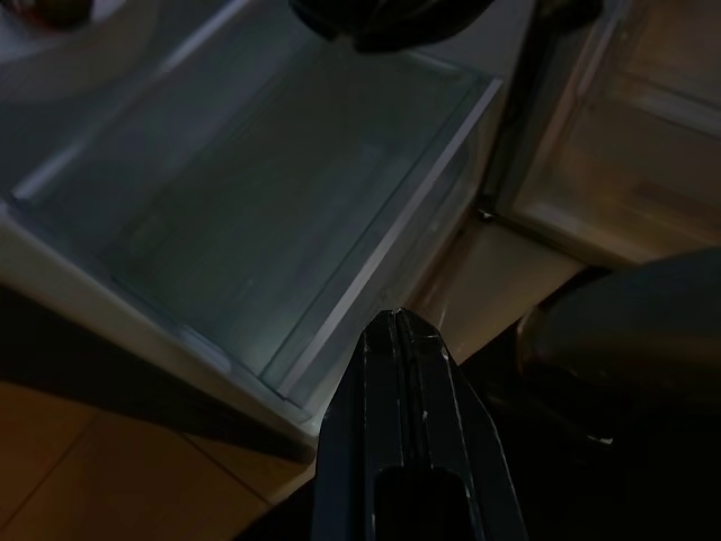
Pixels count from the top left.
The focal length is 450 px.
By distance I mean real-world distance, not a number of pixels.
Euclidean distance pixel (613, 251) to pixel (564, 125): 242 mm
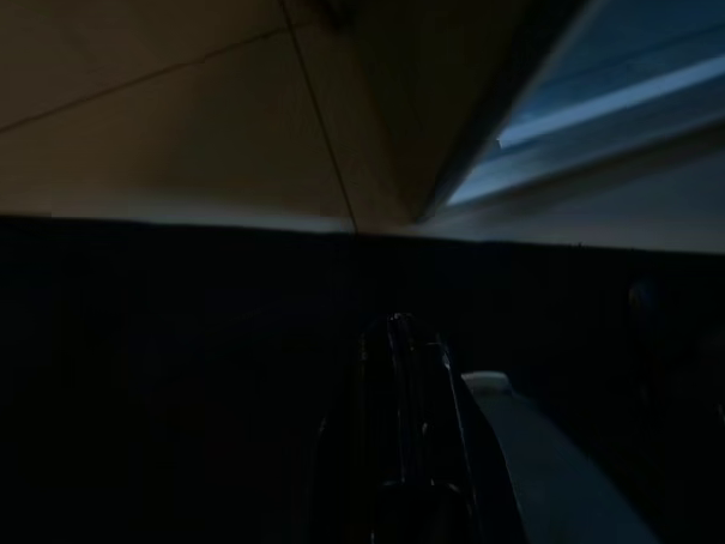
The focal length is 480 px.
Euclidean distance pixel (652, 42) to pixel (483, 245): 314 mm
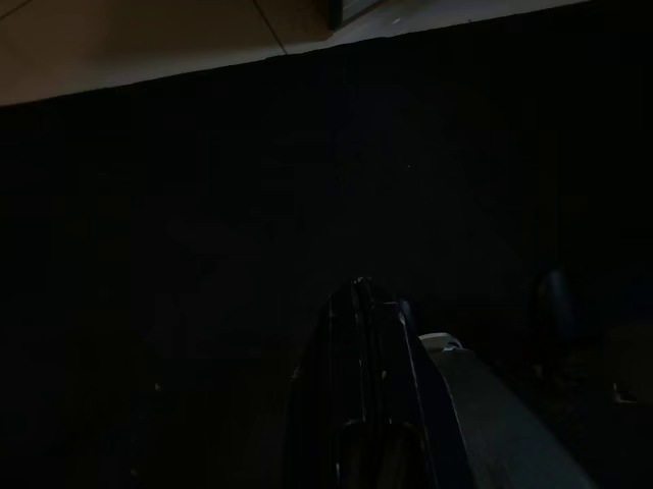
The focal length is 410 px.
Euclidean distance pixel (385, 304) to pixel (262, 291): 561 mm
